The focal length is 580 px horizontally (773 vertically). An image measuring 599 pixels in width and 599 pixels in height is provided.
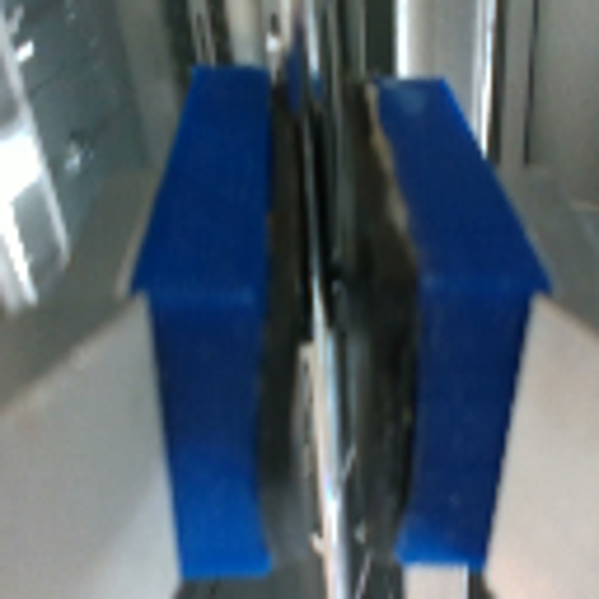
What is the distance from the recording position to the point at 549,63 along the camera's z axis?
0.28 m

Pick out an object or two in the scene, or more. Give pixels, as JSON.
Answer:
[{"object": "handle", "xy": [329, 353]}]

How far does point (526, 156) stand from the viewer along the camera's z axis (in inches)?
11.71

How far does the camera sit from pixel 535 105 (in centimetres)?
28.9

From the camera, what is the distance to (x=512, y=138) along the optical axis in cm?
29.0

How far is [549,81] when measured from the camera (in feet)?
0.93

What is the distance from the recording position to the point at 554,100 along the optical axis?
0.29 metres
